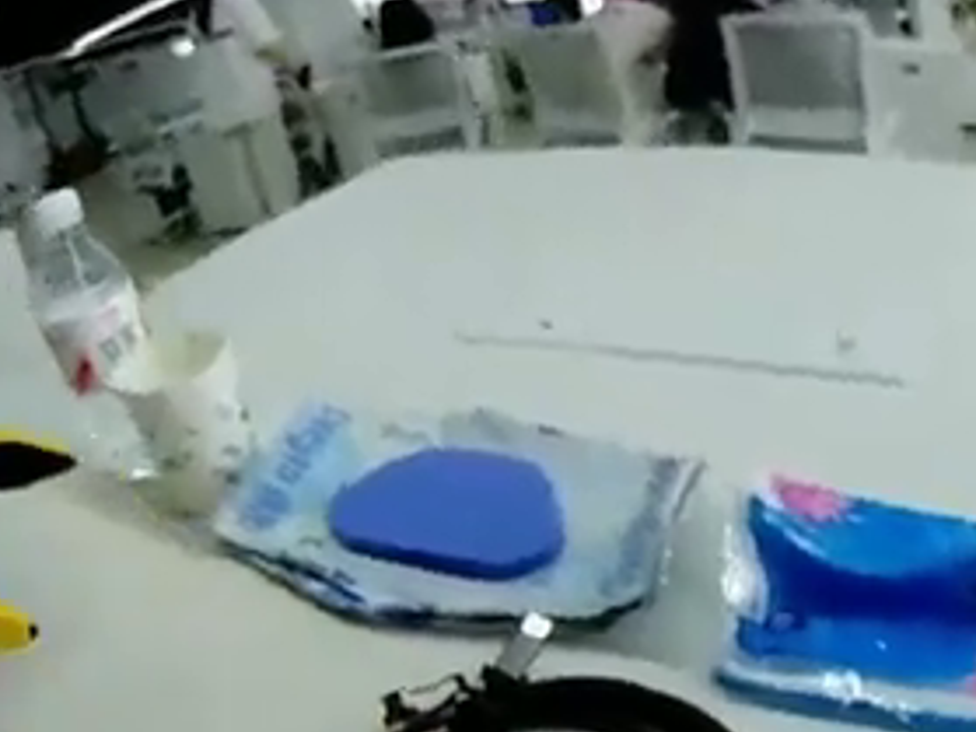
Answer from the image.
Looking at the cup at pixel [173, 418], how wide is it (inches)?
about 2.0 inches
